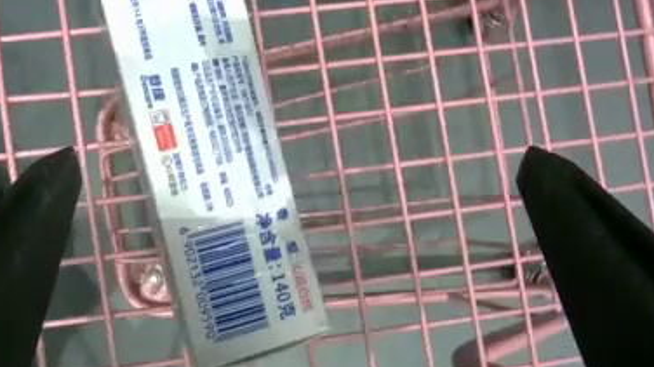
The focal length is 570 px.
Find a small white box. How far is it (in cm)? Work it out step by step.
Position in the image: (244, 289)
Endpoints: (133, 124), (264, 90)
Size in pixels = sqrt((264 - 133)^2 + (124 - 90)^2) = 135 px
Real size: about 4.3 cm
Distance from the camera = focal length * real size / size in pixels = 570 * 4.3 / 135 = 18.2 cm
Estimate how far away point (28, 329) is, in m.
0.106
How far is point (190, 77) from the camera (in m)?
0.179
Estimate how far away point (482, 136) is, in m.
0.858
